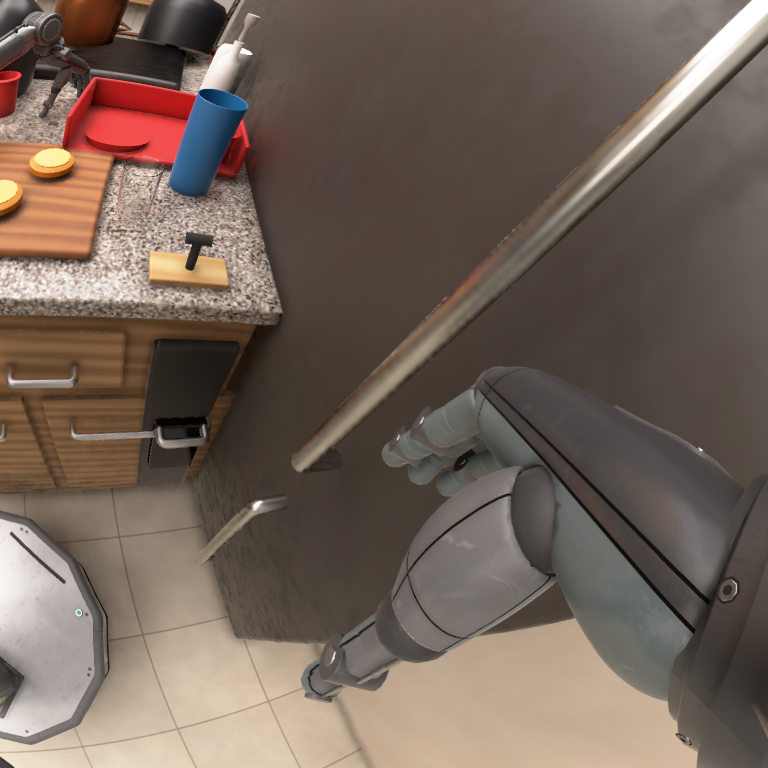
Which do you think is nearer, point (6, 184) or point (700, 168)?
point (700, 168)

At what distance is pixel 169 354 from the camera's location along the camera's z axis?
600 mm

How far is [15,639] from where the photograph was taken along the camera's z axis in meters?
0.473

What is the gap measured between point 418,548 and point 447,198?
0.360m

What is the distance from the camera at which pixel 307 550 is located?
1.942 feet

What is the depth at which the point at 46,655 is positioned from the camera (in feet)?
1.650

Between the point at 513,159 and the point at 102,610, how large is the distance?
4.137 feet

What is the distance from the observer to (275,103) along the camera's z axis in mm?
720

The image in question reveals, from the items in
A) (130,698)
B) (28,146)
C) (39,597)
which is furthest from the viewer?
(130,698)

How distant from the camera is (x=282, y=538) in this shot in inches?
26.04

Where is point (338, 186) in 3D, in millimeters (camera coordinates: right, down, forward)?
(-65, -282, 515)

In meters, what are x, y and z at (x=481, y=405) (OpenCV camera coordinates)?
(0.032, 0.007, 0.127)

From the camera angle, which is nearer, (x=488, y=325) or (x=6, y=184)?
(x=488, y=325)

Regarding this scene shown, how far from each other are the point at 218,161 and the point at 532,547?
0.790 m

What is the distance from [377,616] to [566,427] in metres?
0.079

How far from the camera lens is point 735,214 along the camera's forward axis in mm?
172

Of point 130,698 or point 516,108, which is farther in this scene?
point 130,698

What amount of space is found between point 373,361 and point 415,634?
14.87 inches

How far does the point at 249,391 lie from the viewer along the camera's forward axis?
29.67 inches

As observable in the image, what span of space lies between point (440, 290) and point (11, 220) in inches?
25.12

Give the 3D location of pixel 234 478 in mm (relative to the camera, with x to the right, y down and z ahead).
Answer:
(-342, 216, 845)

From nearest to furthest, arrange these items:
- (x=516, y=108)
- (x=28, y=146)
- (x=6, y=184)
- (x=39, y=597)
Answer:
(x=516, y=108) < (x=6, y=184) < (x=28, y=146) < (x=39, y=597)

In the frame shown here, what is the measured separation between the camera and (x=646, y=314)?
0.231 meters
